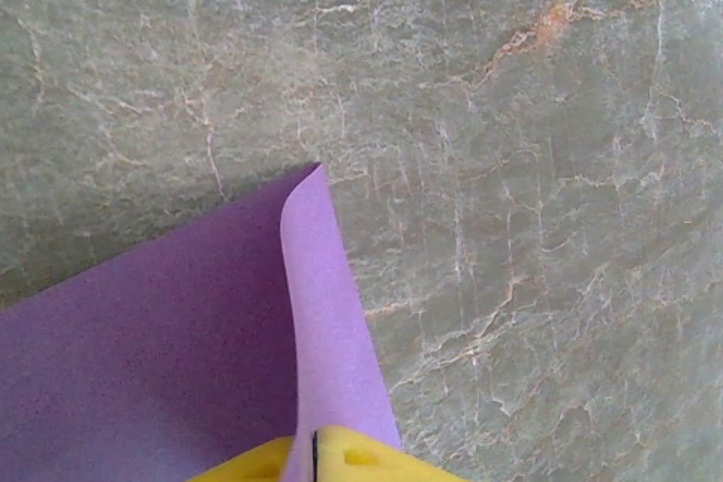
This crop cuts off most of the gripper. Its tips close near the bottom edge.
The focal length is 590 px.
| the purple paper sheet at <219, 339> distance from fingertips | 3.1 cm |
